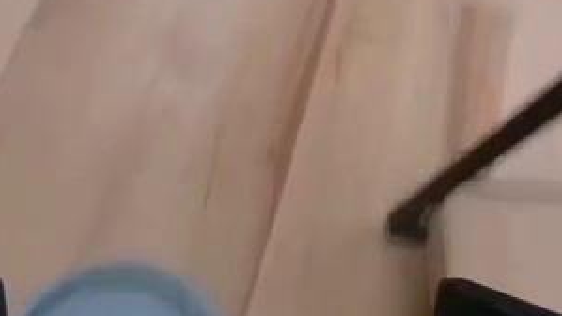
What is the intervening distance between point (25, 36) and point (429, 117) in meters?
0.199

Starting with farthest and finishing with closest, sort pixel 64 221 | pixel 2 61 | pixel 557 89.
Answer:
pixel 2 61, pixel 64 221, pixel 557 89

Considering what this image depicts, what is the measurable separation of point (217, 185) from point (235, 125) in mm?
32

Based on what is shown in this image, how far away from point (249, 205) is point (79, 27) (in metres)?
0.119

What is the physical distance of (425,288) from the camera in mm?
277

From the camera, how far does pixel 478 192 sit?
25.0 centimetres

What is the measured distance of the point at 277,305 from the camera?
256 millimetres

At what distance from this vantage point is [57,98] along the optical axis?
0.880 feet

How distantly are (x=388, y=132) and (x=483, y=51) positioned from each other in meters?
0.076

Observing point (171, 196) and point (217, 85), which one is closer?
point (171, 196)

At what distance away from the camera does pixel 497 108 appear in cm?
32.8

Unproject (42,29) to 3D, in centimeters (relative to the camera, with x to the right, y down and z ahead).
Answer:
(-11.4, -6.2, 28.1)

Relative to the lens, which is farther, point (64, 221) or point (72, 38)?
point (72, 38)

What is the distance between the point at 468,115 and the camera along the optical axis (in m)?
0.322

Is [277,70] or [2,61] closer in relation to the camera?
[2,61]

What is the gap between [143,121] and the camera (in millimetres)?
275

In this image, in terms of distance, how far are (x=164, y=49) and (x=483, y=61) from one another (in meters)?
0.164

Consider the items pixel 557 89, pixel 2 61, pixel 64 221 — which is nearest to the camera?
pixel 557 89

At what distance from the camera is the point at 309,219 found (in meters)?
0.276

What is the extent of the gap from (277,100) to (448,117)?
8.5 centimetres

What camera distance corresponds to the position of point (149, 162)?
26.8cm

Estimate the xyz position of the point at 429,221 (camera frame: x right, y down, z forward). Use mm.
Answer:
(58, 26, 256)

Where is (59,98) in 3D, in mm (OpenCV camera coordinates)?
(-101, -27, 269)
